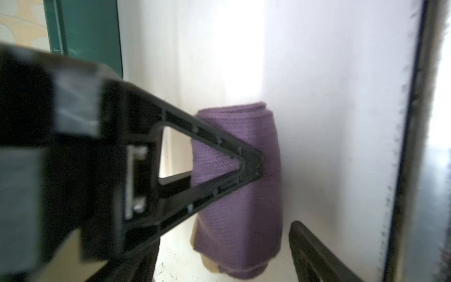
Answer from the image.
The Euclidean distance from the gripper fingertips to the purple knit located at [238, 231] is 9 millimeters.
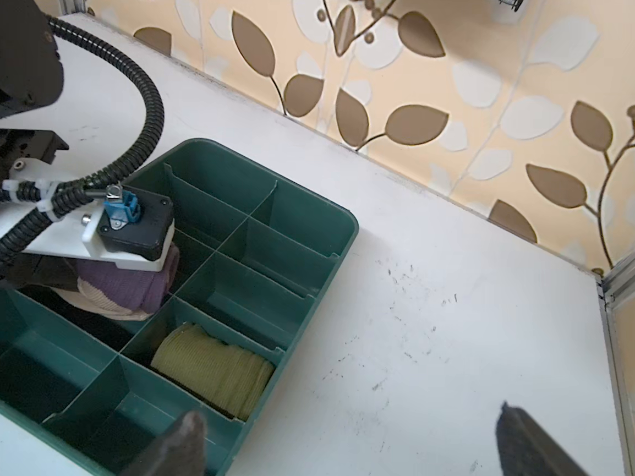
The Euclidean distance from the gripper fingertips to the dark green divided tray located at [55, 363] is 355 millimeters.
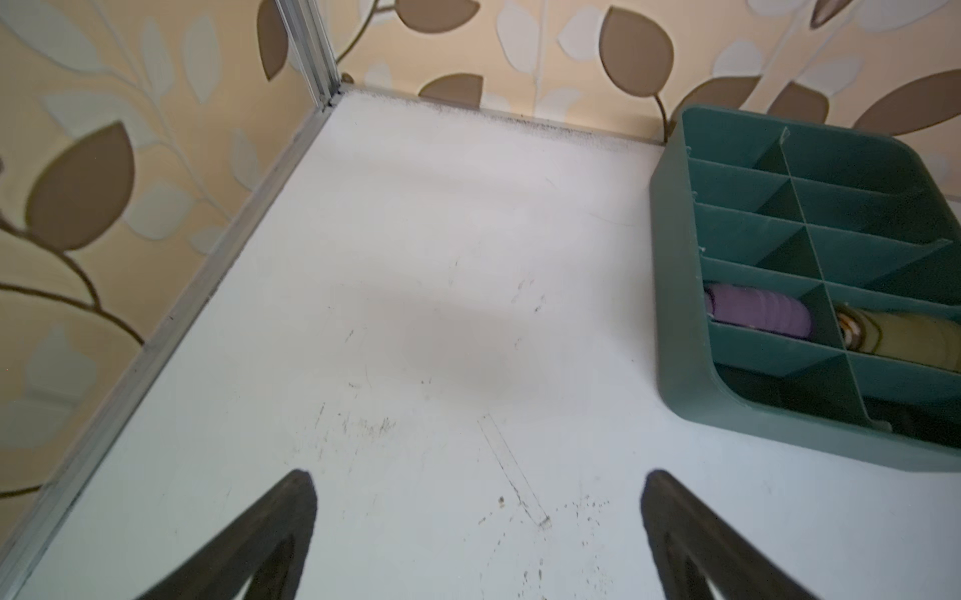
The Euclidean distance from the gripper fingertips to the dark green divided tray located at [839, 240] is 425 millimeters.
